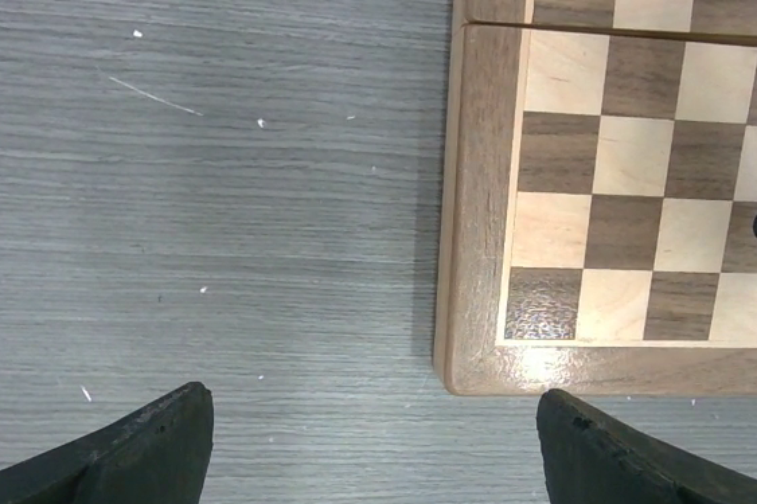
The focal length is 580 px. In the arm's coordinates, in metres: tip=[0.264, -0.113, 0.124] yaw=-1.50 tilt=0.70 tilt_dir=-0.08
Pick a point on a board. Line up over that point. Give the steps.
Board: at (633, 140)
Going straight down, the gripper lands at: (345, 320)
Error right in the image ≈ 0.112 m
Error up in the image ≈ 0.074 m
Image right, in the arm's axes = (cos(yaw), sin(yaw)) = (cos(-1.50), sin(-1.50)) = (0.071, -0.997)
Image up, in the arm's axes = (-sin(yaw), cos(yaw)) = (0.997, 0.071)
Move = error right × image right + error up × image up = 0.112 × (0.071, -0.997) + 0.074 × (0.997, 0.071) = (0.082, -0.106) m
Goal = tip + move = (0.264, -0.113) + (0.082, -0.106) = (0.346, -0.219) m
Length of the move = √(0.082² + (-0.106)²) = 0.134 m
Already lined up (within 0.02 m)? 0.134 ≥ 0.02, so no
